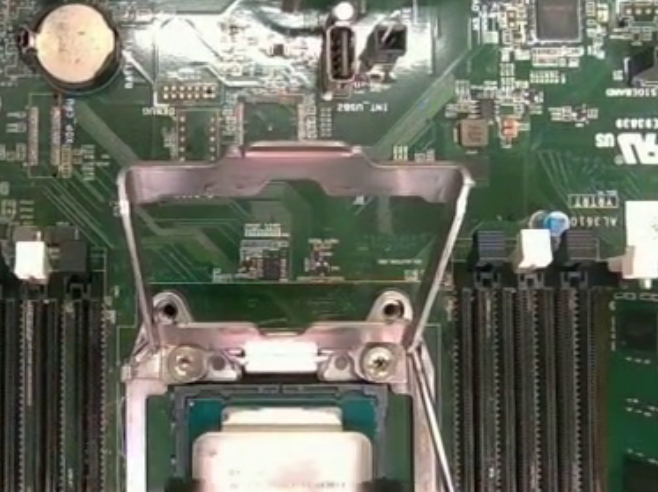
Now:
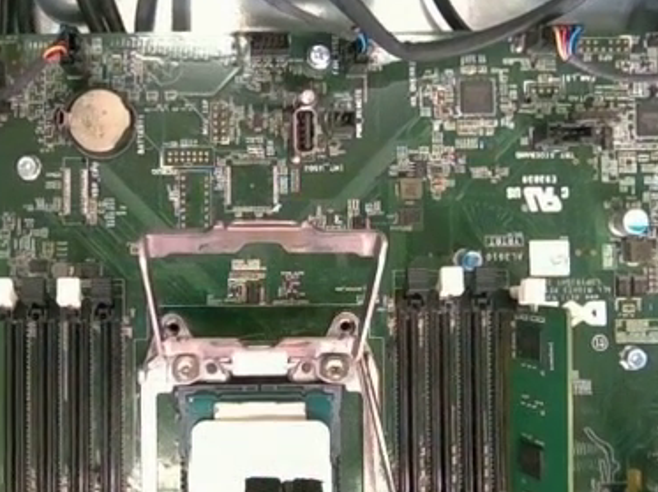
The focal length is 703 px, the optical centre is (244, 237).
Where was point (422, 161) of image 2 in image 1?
[488, 99]
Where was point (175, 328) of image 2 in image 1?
[171, 311]
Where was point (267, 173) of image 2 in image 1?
[290, 113]
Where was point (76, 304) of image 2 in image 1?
[41, 276]
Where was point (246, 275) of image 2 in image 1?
[263, 244]
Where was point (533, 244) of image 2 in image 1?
[631, 205]
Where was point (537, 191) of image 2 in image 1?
[634, 138]
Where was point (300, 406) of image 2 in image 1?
[334, 413]
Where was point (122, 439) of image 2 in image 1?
[102, 456]
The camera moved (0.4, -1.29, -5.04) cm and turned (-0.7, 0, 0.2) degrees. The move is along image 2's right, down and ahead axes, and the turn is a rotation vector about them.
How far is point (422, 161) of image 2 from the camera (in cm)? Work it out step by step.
In image 1: (488, 99)
Lens distortion: small
Without the rotation = (488, 99) rotated by (0.7, 0, -0.2) degrees = (488, 89)
Parallax in y = 89 - 161 = -72 px
Pixels from centre = 89 - 237 = -148 px
Depth = (focal length * move down - pixels from centre * move ahead) / parallax = (703 * (-1.29) - (-148) * (-5.04)) / (-72) = (-906.87 - 745.92) / (-72) = -1652.79 / (-72) = 23.0 cm
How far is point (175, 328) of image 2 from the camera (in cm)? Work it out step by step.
In image 1: (171, 311)
Lens distortion: small
Without the rotation = (171, 311) rotated by (0.7, 0, -0.2) degrees = (171, 303)
Parallax in y = 303 - 328 = -25 px
Pixels from centre = 303 - 237 = 66 px
Depth = (focal length * move down - pixels from centre * move ahead) / parallax = (703 * (-1.29) - 66 * (-5.04)) / (-25) = (-906.87 - (-332.64)) / (-25) = -574.23 / (-25) = 23.0 cm
